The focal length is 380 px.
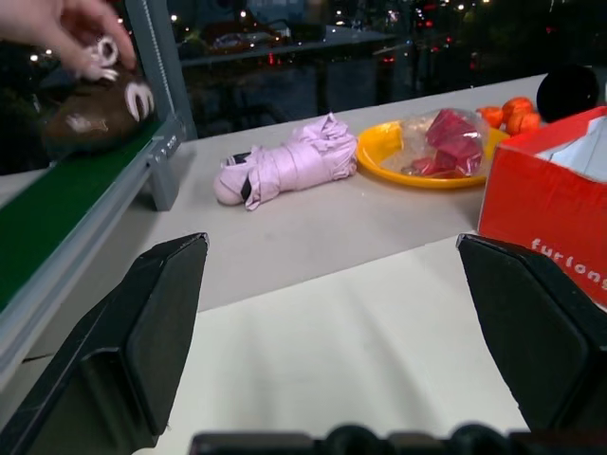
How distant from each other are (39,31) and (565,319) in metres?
0.457

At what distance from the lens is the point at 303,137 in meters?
0.416

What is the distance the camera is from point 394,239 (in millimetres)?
335

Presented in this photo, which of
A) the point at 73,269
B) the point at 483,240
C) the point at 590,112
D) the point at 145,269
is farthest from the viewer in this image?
the point at 590,112

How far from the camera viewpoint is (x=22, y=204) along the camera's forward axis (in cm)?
27.9

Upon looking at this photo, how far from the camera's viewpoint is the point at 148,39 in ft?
2.241

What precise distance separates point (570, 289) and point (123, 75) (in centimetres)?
45.3

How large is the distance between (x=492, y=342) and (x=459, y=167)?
0.334 meters

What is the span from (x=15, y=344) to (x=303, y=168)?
0.297m

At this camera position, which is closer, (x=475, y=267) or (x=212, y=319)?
(x=475, y=267)

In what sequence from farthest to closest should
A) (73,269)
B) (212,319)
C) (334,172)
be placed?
(334,172) → (212,319) → (73,269)

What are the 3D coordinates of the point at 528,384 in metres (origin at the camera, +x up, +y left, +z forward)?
(-0.031, -0.045, 0.074)

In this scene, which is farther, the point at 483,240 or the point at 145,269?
the point at 483,240

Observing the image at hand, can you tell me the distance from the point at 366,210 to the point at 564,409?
1.052 ft

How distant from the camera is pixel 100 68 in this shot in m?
0.386

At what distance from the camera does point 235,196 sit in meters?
0.394

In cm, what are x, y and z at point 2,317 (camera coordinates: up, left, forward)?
(-4.0, 13.8, 16.9)

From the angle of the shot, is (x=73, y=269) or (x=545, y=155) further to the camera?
(x=545, y=155)

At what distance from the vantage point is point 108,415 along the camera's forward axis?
0.061 metres

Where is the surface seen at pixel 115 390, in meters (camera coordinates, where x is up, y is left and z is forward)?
(-0.027, 0.031, 0.062)

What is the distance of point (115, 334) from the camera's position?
0.061m

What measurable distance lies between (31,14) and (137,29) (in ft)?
1.285

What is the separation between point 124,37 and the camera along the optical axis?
0.400 metres
